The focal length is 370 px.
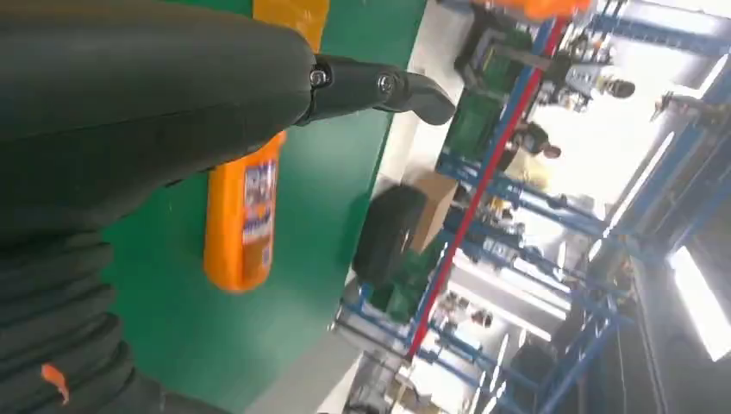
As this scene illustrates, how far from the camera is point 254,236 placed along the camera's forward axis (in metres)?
0.449

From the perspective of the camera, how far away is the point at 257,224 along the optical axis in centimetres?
44.4
